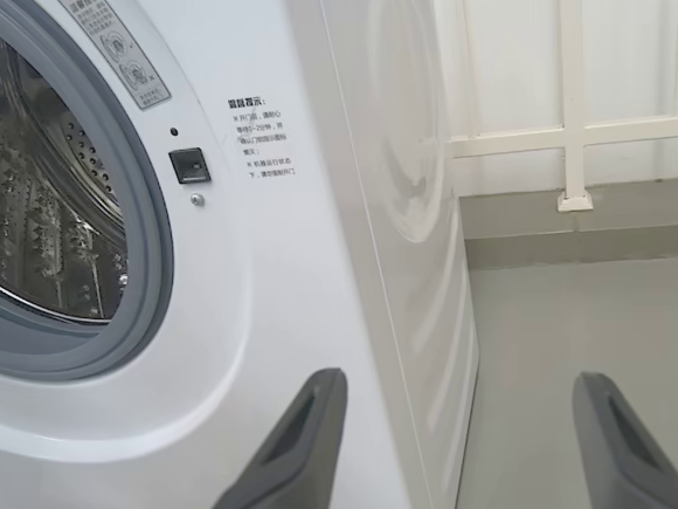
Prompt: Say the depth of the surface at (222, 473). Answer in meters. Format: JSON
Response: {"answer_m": 0.494}

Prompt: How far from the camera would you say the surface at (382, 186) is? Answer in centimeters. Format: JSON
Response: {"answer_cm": 42.5}

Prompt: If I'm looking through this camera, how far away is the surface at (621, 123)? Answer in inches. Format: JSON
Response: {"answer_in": 38.7}

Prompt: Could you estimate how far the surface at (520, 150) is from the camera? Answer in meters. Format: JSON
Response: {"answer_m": 1.047}

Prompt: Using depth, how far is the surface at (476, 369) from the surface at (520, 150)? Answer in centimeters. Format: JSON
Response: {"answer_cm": 46.5}

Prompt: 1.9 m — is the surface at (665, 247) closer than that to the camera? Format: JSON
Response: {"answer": true}

